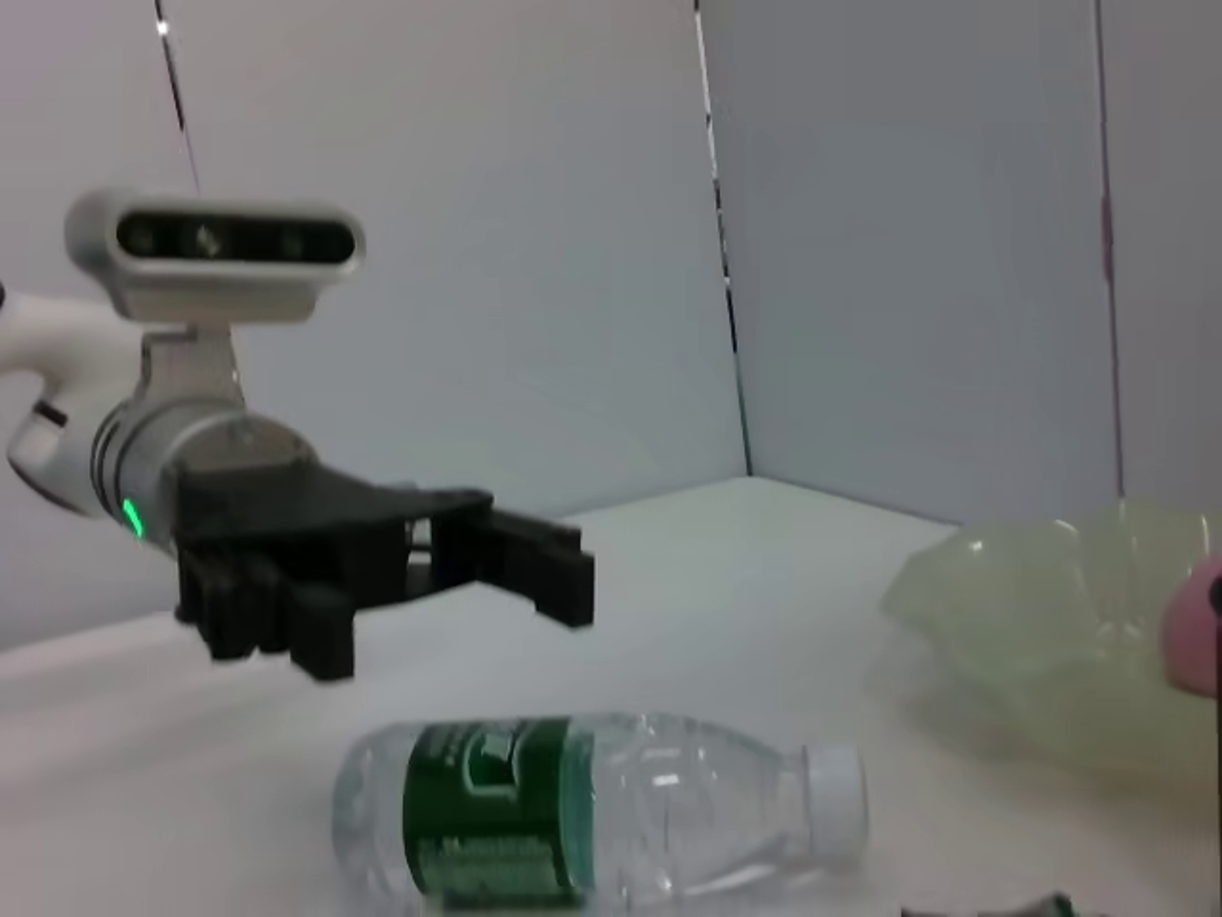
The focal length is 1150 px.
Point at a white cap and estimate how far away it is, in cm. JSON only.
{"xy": [837, 803], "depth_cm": 36.9}
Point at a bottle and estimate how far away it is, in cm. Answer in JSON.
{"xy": [613, 812], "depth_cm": 36.9}
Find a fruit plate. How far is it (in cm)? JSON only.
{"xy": [1041, 612], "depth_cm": 54.8}
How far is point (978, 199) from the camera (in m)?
0.68
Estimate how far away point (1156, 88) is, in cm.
56.3
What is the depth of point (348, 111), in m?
0.83
